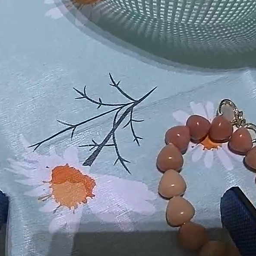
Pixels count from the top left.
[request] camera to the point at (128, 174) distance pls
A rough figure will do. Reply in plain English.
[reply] As far as I can tell, the point at (128, 174) is 120 millimeters from the camera.
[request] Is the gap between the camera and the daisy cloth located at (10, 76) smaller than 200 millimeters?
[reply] yes
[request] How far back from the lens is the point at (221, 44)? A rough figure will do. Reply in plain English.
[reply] The estimated depth of the point at (221, 44) from the camera is 161 millimeters.
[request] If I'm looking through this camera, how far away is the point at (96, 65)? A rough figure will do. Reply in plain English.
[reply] As far as I can tell, the point at (96, 65) is 148 millimeters from the camera.
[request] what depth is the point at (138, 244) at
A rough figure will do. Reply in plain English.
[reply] From where the picture was taken, the point at (138, 244) is about 106 millimeters away.
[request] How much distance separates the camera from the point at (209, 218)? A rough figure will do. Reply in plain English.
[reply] The point at (209, 218) appears at a camera distance of 113 millimeters.
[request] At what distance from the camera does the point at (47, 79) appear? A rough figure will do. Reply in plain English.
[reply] Along the camera's viewing axis, the point at (47, 79) is 142 millimeters out.
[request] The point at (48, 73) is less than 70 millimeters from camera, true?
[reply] no
